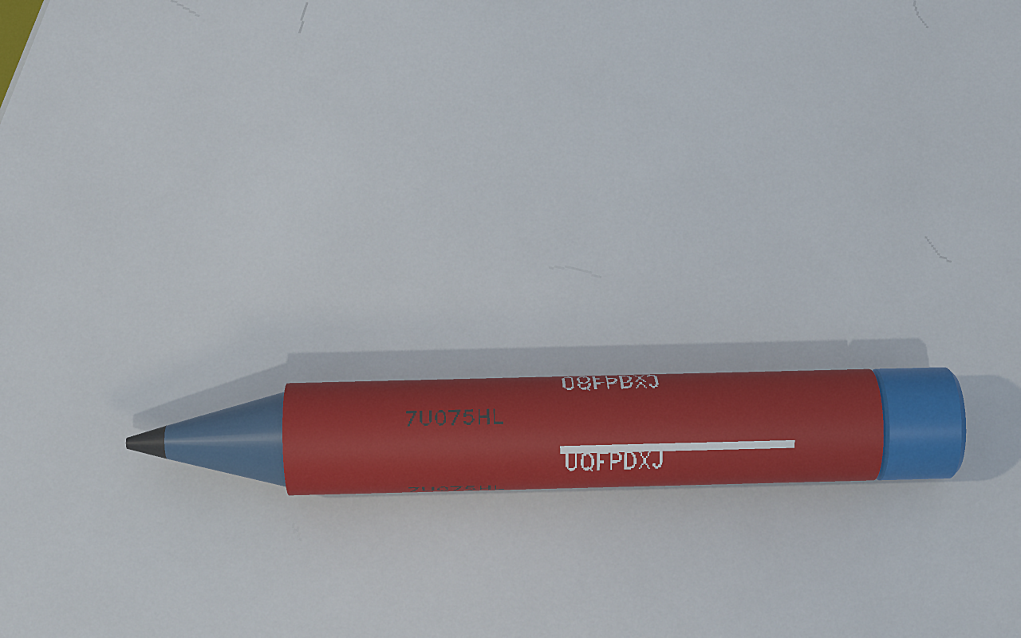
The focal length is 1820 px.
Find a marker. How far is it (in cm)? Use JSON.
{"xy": [582, 431], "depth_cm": 29.1}
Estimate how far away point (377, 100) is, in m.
0.33
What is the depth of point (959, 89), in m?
0.34
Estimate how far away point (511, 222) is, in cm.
32.5
